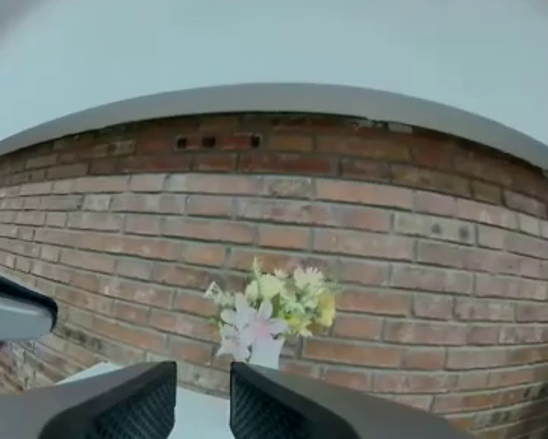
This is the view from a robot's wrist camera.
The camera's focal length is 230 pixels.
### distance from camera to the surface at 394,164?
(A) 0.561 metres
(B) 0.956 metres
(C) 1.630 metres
(A) 0.561 metres

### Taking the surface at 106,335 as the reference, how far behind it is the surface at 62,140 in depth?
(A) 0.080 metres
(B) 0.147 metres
(B) 0.147 metres

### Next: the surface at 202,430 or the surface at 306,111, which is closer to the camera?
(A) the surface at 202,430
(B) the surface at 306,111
(A) the surface at 202,430

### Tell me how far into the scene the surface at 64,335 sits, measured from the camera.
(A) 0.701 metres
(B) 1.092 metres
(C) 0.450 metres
(C) 0.450 metres

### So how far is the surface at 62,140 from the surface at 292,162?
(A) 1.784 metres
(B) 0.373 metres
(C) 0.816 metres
(C) 0.816 metres

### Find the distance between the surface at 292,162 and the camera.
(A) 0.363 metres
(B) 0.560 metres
(B) 0.560 metres

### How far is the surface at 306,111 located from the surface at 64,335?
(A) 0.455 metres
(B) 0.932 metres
(B) 0.932 metres

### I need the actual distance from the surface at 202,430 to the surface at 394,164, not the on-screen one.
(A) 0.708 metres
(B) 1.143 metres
(A) 0.708 metres

